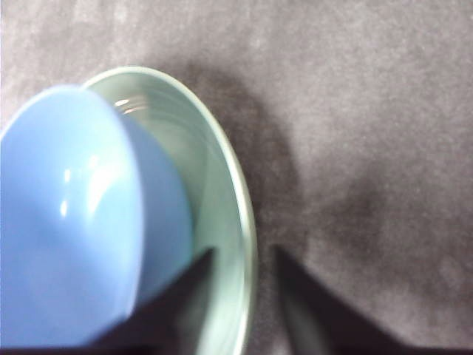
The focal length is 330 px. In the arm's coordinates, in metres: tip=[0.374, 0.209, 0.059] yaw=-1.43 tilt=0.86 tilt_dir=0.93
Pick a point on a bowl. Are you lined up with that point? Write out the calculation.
Bowl: pixel (145, 94)
Going straight down, the gripper lands at: (259, 256)
Gap right in the image: about -0.073 m
Gap up in the image: about 0.085 m
Image right, in the arm's axes = (cos(yaw), sin(yaw)) = (cos(-1.43), sin(-1.43)) = (0.140, -0.990)
Image up, in the arm's axes = (-sin(yaw), cos(yaw)) = (0.990, 0.140)
Move = gap right * image right + gap up * image up = -0.073 * (0.140, -0.990) + 0.085 * (0.990, 0.140) = (0.074, 0.084) m
New position = tip + move = (0.374, 0.209) + (0.074, 0.084) = (0.448, 0.293) m
Distance to move = sqrt(0.074^2 + 0.084^2) = 0.112 m
Lined up (within 0.02 m)? 0.112 >= 0.02, so no
